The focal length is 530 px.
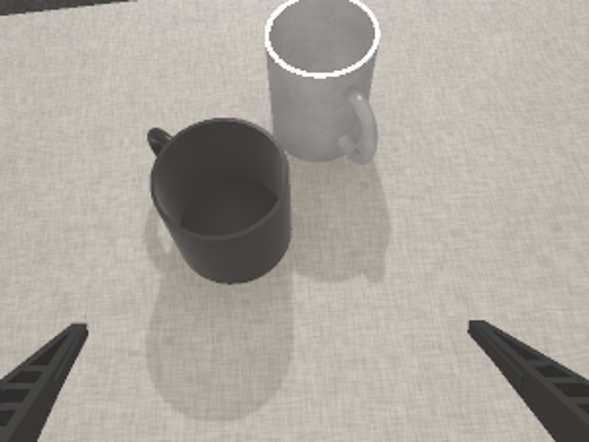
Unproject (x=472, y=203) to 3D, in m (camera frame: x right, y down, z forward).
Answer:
(0.134, -0.015, 0.426)

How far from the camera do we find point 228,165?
0.41 meters

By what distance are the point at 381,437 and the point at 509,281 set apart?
14.2cm

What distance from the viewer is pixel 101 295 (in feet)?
1.30

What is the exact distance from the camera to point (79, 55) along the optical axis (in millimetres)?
497

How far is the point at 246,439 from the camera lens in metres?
0.36

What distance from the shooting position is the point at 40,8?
1711mm

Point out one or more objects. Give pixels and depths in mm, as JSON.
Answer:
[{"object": "mug", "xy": [222, 197], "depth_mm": 426}]

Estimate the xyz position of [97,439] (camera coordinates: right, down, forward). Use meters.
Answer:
(-0.133, 0.145, 0.355)

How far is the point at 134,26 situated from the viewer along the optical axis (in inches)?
20.16

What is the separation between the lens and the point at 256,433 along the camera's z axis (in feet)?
1.17

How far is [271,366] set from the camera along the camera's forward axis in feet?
1.23
